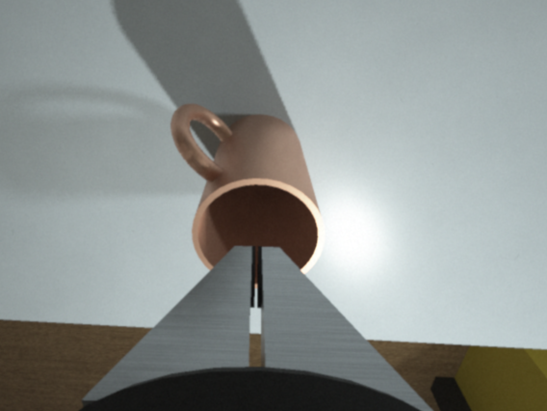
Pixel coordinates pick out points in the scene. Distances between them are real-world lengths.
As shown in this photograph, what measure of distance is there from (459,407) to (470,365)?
18.0 centimetres

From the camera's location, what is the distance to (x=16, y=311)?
0.343 meters

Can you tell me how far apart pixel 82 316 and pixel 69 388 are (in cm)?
176.0

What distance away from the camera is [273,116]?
0.248 m

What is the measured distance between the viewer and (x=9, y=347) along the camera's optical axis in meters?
1.530

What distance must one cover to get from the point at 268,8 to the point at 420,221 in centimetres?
20.8

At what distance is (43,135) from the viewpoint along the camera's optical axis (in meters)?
0.249

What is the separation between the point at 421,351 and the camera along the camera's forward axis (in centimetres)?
157.5

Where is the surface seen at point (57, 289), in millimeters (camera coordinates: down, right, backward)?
(84, -217, -329)

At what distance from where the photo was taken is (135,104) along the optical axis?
0.786 feet

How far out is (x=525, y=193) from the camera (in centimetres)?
28.7

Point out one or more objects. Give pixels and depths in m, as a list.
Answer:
- mug (253, 205): 0.255 m

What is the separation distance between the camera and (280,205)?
24.8 cm

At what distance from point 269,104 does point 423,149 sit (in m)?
0.122

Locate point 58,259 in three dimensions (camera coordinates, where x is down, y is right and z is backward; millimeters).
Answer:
(50, -204, -310)

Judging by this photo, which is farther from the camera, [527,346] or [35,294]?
[527,346]
